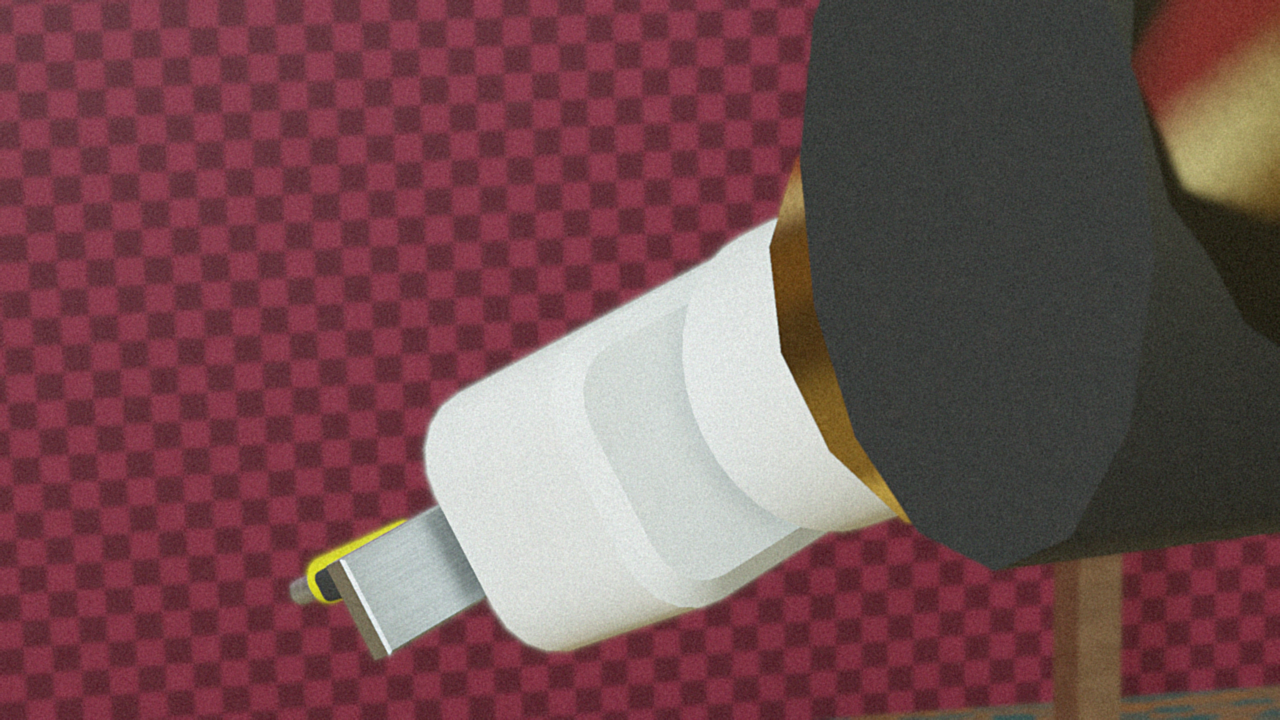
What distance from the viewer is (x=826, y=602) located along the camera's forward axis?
4.135 meters

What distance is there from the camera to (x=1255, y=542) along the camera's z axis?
4227 mm

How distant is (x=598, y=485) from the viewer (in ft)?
1.516

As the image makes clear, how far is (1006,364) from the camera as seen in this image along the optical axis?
37.3 centimetres

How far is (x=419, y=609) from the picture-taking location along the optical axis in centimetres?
49.0

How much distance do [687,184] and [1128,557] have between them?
839 millimetres

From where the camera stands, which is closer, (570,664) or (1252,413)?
(1252,413)

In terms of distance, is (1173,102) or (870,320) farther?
(870,320)

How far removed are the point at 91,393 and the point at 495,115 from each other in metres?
0.646

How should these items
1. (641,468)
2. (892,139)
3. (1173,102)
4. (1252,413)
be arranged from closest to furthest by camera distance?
(1173,102) < (1252,413) < (892,139) < (641,468)

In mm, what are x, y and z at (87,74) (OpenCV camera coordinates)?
(-713, -368, 3827)

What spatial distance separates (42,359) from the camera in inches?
153.02

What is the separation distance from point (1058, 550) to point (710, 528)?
0.106 metres

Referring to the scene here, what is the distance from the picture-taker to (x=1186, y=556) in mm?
4213

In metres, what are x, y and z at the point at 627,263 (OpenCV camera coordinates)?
(-0.017, -0.130, 3.995)

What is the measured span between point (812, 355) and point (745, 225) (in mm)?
3590

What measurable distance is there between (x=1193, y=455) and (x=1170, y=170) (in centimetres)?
3.9

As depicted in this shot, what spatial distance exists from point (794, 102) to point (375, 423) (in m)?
0.709

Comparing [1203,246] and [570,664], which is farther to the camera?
[570,664]

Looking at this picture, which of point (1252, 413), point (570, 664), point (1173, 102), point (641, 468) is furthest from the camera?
point (570, 664)

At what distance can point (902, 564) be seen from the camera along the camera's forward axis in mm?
4143

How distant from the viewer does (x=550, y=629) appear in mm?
488

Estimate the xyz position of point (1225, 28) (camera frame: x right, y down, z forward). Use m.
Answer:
(0.060, -0.034, 0.306)
